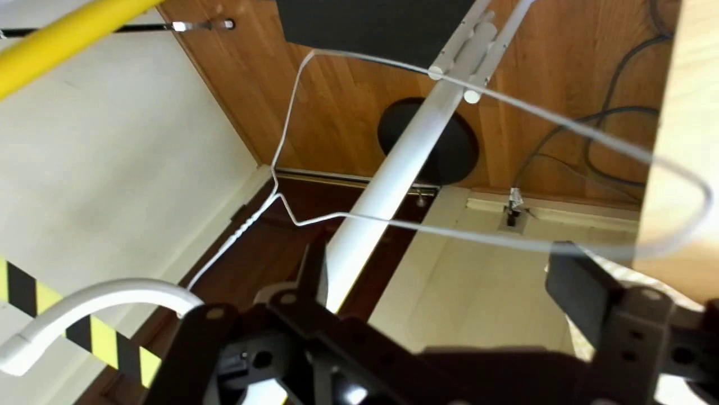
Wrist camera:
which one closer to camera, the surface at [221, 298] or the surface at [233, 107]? surface at [221, 298]
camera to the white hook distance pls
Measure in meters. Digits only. 0.28
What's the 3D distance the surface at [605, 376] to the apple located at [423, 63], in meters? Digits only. can't see any apple
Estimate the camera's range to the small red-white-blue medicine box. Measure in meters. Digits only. can't see any small red-white-blue medicine box
